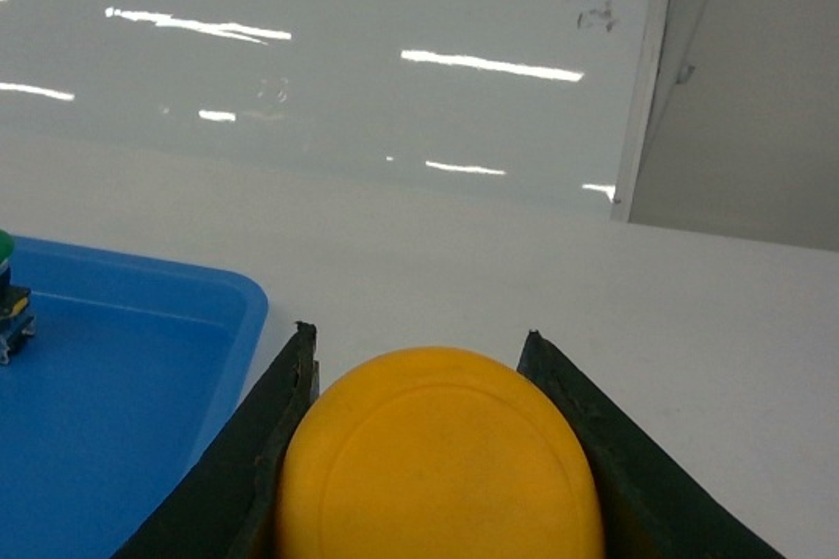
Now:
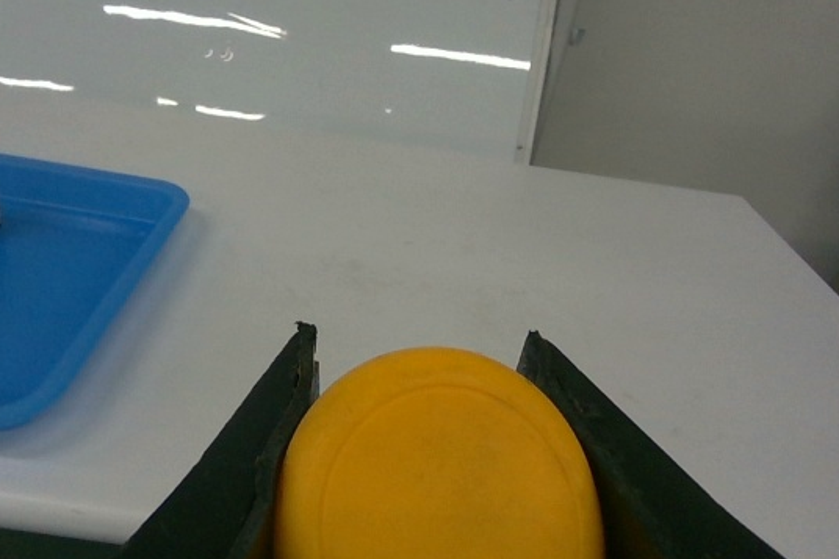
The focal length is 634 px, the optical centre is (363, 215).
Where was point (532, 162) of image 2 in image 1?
[632, 219]
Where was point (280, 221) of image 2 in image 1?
[370, 313]
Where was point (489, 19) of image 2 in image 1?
[585, 54]
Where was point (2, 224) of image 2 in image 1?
[37, 335]
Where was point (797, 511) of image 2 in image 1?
out of view
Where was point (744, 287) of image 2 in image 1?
out of view
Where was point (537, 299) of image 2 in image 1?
[696, 417]
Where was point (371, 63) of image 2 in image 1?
[450, 102]
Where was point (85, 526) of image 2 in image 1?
out of view
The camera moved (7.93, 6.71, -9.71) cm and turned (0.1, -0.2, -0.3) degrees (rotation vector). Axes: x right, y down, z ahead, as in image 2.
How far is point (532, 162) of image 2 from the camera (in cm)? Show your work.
Same point in image 1: (632, 219)
Lens distortion: small
Corrected for the turn = (632, 219) rotated by (-0.1, 0.2, 0.3) degrees = (635, 222)
Parallax in x = 635 - 532 = 103 px
Pixels from centre = 635 - 363 = 272 px
Depth = (focal length * move right - pixels from centre * move ahead) / parallax = (634 * 7.93 - 272 * (-9.71)) / 103 = (5027.62 - (-2641.12)) / 103 = 7668.74 / 103 = 74.5 cm
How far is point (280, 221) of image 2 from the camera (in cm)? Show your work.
Same point in image 1: (370, 313)
Lens distortion: small
Corrected for the turn = (370, 313) rotated by (-0.1, 0.2, 0.3) degrees = (372, 314)
Parallax in y = 314 - 221 = 93 px
Pixels from centre = 314 - 215 = 99 px
Depth = (focal length * move down - pixels from centre * move ahead) / parallax = (634 * 6.71 - 99 * (-9.71)) / 93 = (4254.14 - (-961.29)) / 93 = 5215.43 / 93 = 56.1 cm
